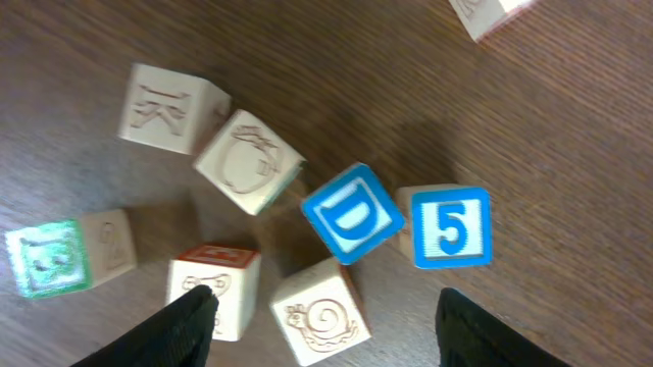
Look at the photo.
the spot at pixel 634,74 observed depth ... 161 mm
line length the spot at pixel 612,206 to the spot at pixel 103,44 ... 266 mm
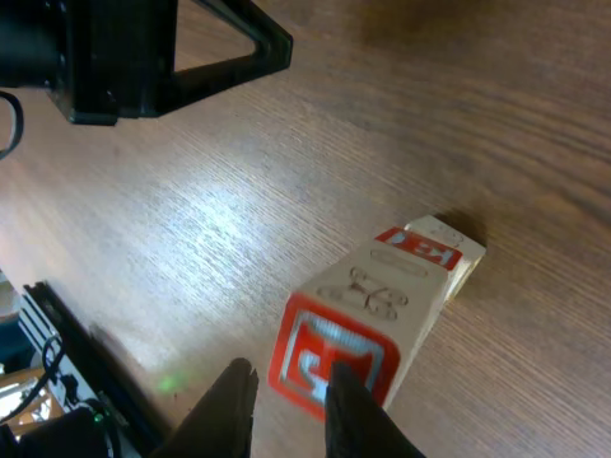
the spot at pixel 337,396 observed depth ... 77 mm
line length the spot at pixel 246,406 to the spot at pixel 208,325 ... 232 mm
